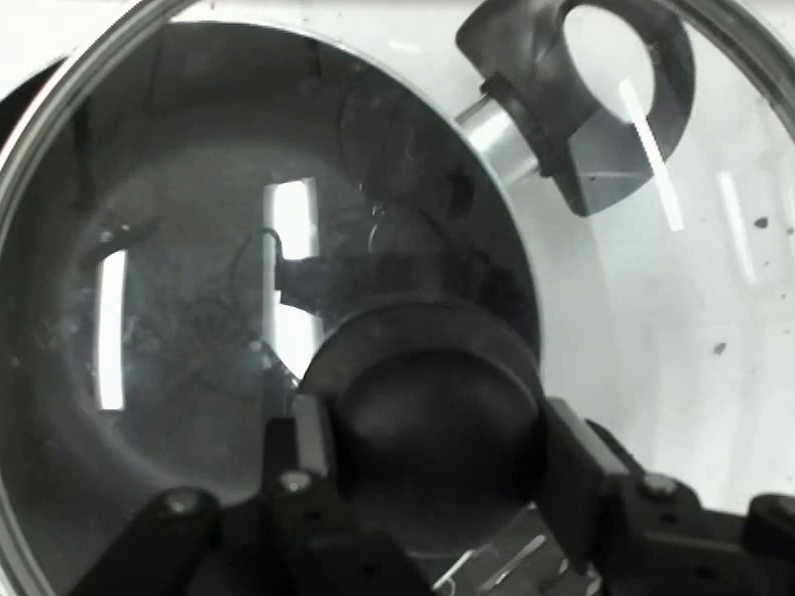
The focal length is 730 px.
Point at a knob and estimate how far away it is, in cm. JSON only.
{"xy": [435, 399], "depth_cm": 15.1}
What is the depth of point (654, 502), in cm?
12.2
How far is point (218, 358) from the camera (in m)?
0.219
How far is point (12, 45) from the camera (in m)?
0.360
